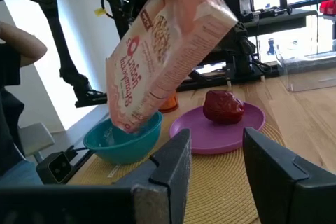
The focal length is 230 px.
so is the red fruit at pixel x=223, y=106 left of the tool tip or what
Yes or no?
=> no
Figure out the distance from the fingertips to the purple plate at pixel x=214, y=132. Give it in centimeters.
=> ~36.5 centimetres
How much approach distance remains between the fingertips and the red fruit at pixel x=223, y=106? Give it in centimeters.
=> ~33.0 centimetres
